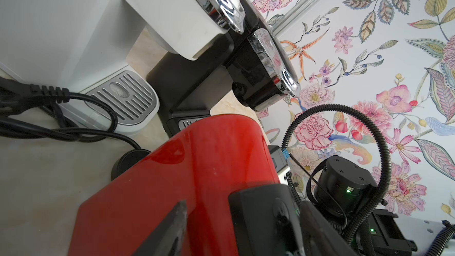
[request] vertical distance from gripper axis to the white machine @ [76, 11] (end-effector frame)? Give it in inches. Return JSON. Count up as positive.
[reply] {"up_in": 3.8}
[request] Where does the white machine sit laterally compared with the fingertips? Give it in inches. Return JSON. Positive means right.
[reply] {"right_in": -5.9}
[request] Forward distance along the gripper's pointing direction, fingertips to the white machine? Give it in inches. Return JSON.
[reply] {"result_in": 4.5}
